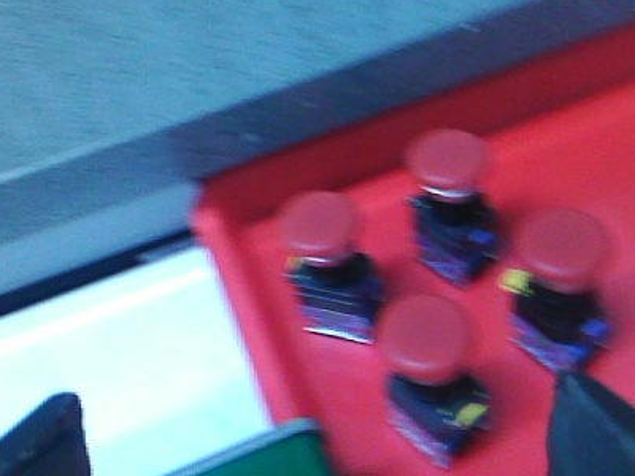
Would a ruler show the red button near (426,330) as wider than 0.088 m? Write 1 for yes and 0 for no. 0
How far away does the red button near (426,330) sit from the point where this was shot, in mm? 300
